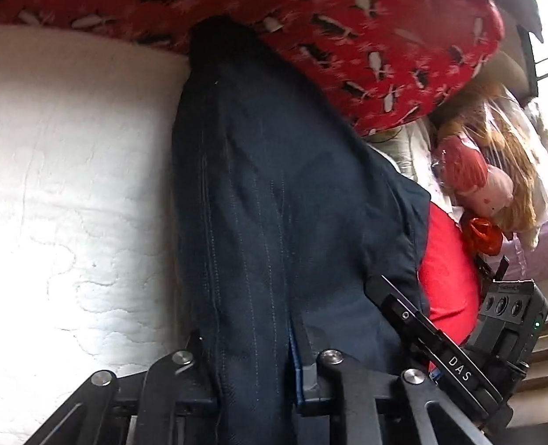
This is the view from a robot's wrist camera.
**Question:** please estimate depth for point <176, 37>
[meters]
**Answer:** 0.204 m.

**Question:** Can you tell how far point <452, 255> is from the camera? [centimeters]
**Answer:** The camera is 50.4 cm from point <452, 255>.

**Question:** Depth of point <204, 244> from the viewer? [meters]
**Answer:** Maybe 0.103 m.

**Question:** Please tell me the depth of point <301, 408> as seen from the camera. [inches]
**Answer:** It's 2.6 in away.

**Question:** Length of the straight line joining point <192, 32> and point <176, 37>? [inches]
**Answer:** I'd say 0.8 in.

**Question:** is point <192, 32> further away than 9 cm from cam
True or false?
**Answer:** true

